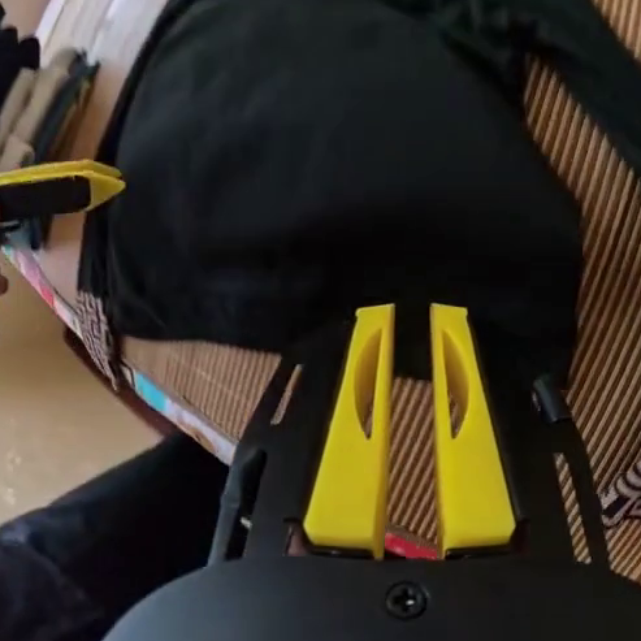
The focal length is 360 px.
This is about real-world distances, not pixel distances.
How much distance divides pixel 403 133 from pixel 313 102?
0.299 ft

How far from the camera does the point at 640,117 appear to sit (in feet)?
0.565

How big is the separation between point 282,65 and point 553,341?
0.346 m

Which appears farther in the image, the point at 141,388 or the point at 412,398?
the point at 141,388

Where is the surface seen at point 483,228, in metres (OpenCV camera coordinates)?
(0.112, -0.066, 0.234)

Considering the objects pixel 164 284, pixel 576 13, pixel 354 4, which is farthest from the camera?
pixel 164 284

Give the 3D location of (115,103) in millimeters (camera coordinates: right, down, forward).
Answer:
(-344, -333, 486)

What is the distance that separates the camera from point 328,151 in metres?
0.282

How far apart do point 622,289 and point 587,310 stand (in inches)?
1.28

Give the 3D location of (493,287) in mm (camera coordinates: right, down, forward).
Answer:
(123, -24, 241)

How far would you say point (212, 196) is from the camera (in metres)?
0.347

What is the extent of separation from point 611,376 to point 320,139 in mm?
302

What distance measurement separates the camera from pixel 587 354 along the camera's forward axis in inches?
8.72

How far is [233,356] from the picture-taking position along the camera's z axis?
37.4cm

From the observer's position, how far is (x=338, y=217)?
280 millimetres

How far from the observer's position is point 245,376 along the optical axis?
368 millimetres

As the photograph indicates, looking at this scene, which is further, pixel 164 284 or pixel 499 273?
pixel 164 284

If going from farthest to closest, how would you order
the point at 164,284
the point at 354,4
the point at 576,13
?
the point at 164,284 → the point at 354,4 → the point at 576,13

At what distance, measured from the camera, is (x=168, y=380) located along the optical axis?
429 mm

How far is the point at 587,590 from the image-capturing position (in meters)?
0.036

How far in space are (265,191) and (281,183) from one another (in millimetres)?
17

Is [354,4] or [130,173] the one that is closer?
[354,4]

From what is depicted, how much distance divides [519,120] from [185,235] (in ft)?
1.077
